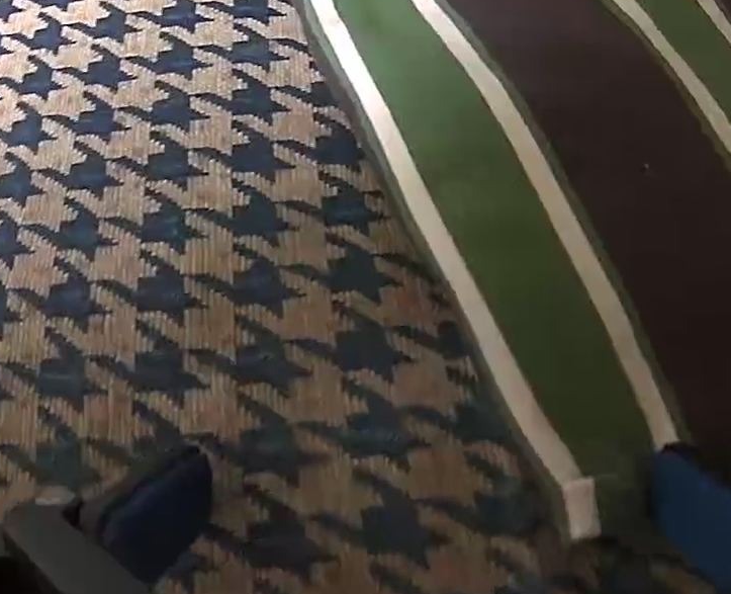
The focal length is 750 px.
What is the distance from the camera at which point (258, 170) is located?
8.24 inches

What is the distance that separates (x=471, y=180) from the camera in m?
0.200

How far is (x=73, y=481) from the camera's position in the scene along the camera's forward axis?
0.167 meters

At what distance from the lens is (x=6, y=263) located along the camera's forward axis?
0.642 feet

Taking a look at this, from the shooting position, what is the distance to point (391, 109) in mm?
213
